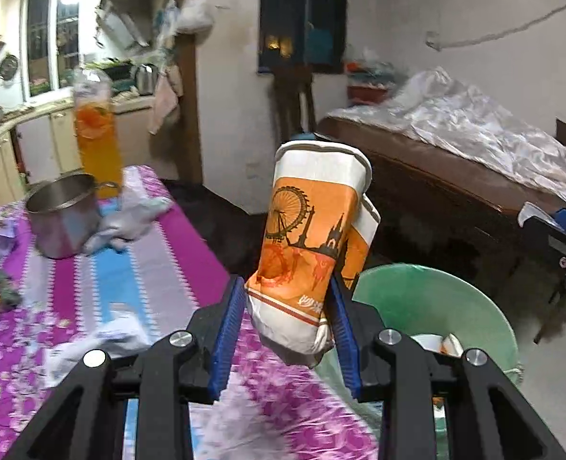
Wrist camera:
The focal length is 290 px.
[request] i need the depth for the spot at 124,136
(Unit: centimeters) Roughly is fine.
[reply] About 138 centimeters.
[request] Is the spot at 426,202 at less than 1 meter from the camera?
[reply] Yes.
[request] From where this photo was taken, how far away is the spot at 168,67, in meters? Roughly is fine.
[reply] About 1.22 meters.
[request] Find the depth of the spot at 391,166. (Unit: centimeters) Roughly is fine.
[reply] About 70 centimeters.
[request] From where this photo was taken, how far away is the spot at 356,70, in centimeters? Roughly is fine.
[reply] About 172 centimeters.
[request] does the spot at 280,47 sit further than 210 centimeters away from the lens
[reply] No.
